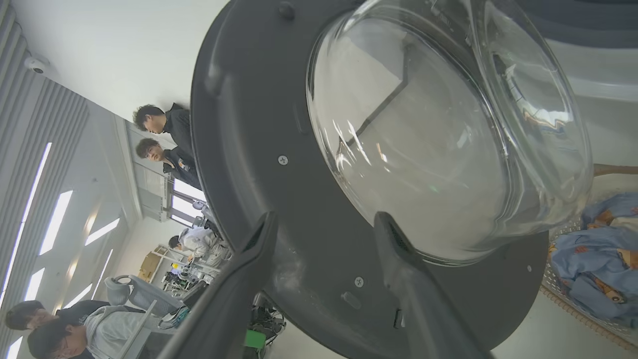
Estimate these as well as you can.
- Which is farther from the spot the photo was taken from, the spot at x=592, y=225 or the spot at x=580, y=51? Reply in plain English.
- When the spot at x=592, y=225 and the spot at x=580, y=51 are compared by camera distance, the farther is the spot at x=592, y=225.
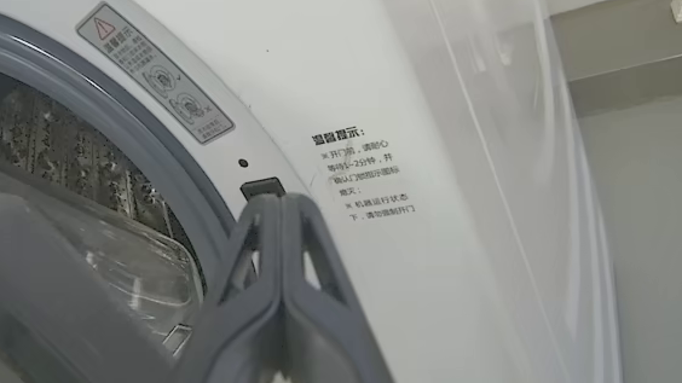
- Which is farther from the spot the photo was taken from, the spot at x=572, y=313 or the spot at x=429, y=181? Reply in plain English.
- When the spot at x=572, y=313 and the spot at x=429, y=181 are compared by camera distance, the farther is the spot at x=572, y=313.
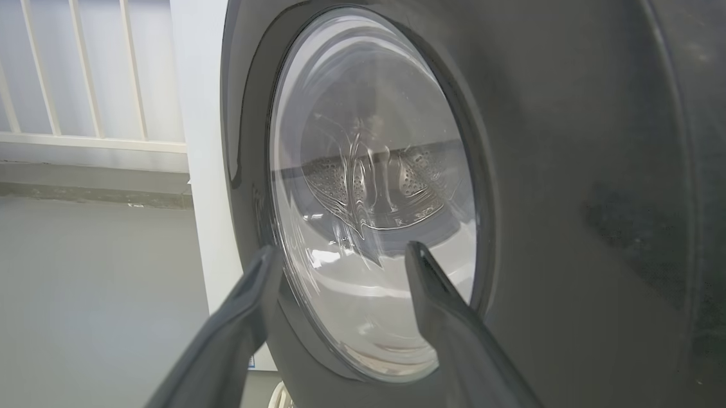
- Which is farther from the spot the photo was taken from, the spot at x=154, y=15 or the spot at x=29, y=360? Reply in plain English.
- When the spot at x=154, y=15 and the spot at x=29, y=360 are compared by camera distance, the farther is the spot at x=154, y=15.
